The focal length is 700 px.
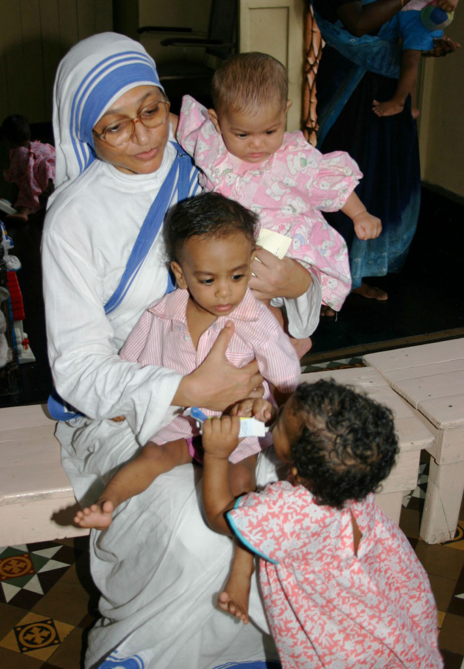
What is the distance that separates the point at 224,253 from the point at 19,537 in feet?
3.64

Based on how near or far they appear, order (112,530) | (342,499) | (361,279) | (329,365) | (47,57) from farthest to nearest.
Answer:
(47,57) → (361,279) → (329,365) → (112,530) → (342,499)

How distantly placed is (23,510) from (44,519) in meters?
0.07

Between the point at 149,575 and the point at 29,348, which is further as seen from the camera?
the point at 29,348

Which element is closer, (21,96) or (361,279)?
(361,279)

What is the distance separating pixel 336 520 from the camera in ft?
5.62

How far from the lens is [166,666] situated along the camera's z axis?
188 centimetres

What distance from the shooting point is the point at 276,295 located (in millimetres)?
2143

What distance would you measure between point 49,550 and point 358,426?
1692 mm

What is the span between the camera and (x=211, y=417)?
5.85ft

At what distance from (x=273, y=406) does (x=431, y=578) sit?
1.06 metres

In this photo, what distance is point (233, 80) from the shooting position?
80.2 inches

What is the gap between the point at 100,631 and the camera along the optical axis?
1979mm

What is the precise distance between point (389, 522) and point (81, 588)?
1238 millimetres

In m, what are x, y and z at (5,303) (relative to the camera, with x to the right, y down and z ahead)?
(-1.30, -0.18, 4.00)

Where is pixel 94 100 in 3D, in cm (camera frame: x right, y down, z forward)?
(-35, -60, 179)

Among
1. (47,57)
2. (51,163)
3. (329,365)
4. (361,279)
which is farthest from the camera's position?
(47,57)

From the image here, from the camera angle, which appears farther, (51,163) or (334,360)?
(51,163)

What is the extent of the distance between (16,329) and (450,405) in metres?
2.75

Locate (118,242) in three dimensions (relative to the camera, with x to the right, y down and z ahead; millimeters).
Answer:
(-322, -261, 1976)

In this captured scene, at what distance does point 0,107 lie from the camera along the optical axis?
948cm

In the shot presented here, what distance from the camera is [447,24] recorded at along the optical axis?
14.4ft

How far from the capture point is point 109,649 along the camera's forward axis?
190 cm
